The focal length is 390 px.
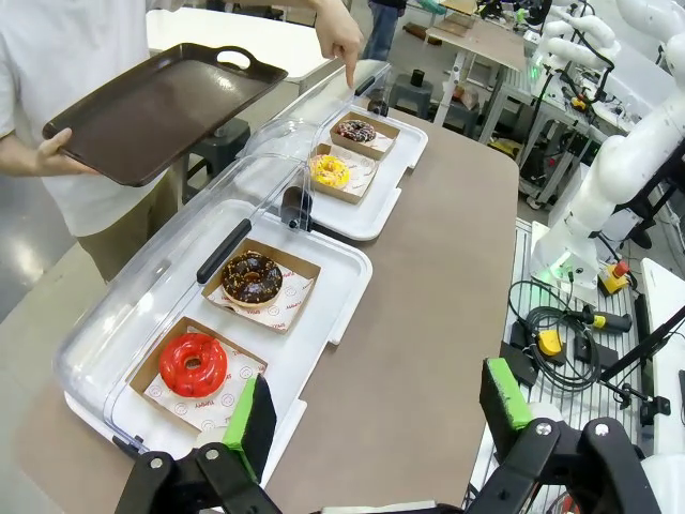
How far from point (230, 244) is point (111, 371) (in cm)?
18.1

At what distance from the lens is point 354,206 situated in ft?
2.476

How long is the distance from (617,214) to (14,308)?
3.127 meters

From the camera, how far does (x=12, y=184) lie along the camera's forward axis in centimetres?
179.4

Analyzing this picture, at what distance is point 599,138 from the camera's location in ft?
6.180

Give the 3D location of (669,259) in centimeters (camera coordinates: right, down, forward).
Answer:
(273.4, -1.9, 240.5)

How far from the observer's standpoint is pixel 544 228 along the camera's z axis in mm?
1054

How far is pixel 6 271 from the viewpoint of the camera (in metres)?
1.438

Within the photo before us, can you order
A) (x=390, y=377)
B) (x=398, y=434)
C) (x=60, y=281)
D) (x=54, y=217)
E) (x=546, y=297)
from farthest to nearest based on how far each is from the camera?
(x=54, y=217) → (x=60, y=281) → (x=546, y=297) → (x=390, y=377) → (x=398, y=434)

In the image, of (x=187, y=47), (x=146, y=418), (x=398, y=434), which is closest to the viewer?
(x=146, y=418)

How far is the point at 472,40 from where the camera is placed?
199.3 cm

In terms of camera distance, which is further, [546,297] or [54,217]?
[54,217]

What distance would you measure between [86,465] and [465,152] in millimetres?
1062

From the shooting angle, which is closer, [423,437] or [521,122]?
[423,437]

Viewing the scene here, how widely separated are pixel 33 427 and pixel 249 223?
431 mm

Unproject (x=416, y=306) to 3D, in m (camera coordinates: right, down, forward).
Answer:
(0.127, 0.075, 0.639)

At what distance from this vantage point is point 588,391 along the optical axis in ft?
2.400

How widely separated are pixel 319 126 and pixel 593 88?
257.8cm

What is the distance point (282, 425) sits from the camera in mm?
460

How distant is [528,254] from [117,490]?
1.065 meters

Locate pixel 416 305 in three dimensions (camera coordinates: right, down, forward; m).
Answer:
(0.127, 0.073, 0.641)

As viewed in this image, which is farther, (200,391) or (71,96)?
(71,96)

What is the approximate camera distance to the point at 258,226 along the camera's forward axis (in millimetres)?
663
